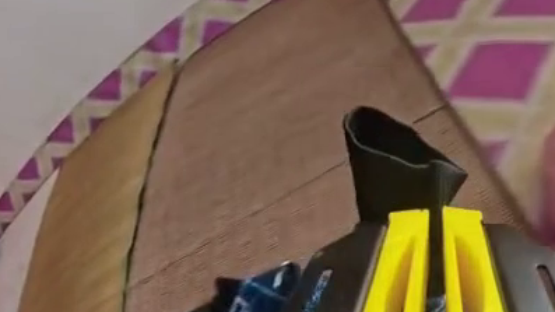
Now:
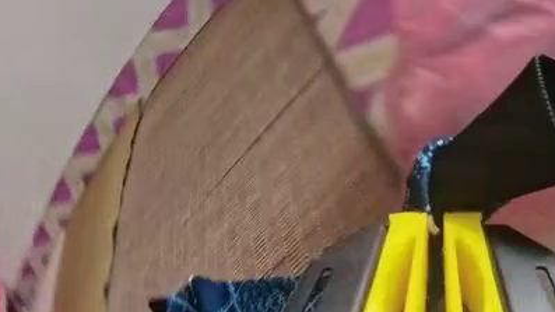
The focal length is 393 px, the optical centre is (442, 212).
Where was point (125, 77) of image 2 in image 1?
[167, 33]
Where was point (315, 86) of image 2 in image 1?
[454, 131]
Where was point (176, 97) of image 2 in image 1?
[226, 72]
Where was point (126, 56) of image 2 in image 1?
[175, 13]
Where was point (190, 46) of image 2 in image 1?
[245, 23]
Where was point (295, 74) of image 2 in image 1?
[423, 110]
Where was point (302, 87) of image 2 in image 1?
[437, 127]
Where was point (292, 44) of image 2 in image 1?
[411, 73]
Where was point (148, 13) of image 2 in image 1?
out of view
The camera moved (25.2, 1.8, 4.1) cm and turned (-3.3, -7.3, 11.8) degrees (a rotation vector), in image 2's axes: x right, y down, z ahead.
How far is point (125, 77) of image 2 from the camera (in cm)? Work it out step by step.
Same point in image 1: (167, 33)
Lens distortion: too large to triangulate
Estimated depth: about 116.3 cm
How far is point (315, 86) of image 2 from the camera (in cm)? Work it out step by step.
Same point in image 1: (454, 131)
Lens distortion: too large to triangulate
Estimated depth: about 54.8 cm
